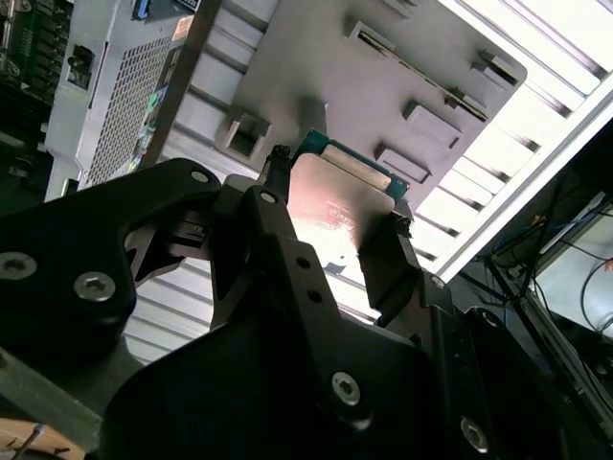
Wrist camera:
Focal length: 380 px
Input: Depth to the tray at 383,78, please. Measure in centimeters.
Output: ~33.7 cm
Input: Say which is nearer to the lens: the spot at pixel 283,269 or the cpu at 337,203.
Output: The spot at pixel 283,269
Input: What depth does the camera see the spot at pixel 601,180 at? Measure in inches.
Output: ~42.1 in
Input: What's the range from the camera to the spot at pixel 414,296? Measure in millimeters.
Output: ~114 mm
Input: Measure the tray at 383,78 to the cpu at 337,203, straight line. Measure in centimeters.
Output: ~23.0 cm
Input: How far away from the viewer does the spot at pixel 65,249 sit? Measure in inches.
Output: ~2.6 in
